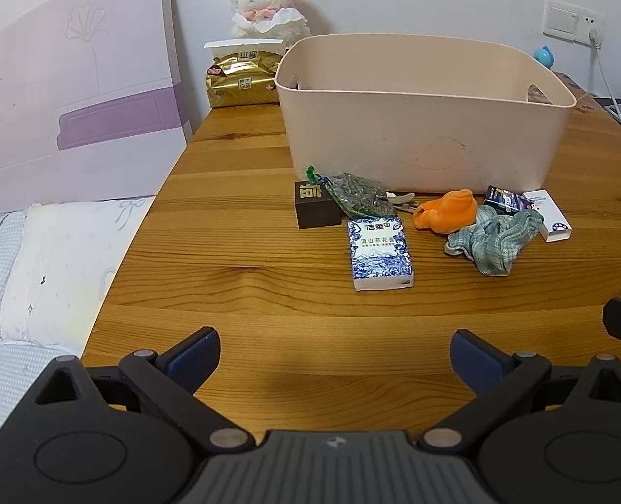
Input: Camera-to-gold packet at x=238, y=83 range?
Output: 20.4 in
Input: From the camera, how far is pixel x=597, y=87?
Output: 24.7 in
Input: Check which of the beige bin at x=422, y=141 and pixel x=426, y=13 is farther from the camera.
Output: Pixel x=426, y=13
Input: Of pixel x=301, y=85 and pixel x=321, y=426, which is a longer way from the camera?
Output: Pixel x=301, y=85
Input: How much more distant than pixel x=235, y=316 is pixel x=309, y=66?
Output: 5.5 in
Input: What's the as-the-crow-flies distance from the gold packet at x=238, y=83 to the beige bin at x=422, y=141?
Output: 13.7 in
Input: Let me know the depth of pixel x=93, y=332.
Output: 11.2 in
